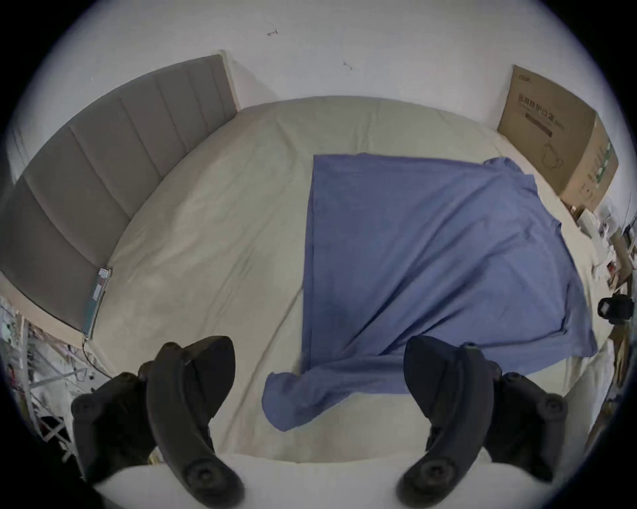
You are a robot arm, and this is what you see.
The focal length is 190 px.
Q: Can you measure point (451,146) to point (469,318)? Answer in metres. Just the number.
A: 0.474
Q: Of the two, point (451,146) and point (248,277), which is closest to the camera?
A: point (248,277)
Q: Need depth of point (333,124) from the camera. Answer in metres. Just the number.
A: 0.452
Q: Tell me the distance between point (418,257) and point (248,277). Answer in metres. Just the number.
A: 0.204
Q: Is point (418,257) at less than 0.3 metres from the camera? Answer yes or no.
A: Yes
